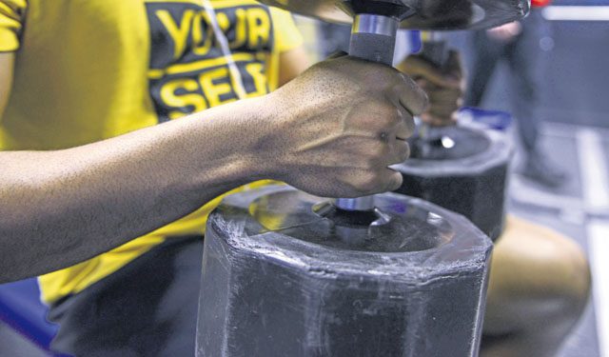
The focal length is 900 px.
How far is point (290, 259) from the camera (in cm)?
55.7
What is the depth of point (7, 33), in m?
0.610
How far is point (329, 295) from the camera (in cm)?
54.9
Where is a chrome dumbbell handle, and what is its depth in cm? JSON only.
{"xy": [379, 51], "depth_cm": 59.7}
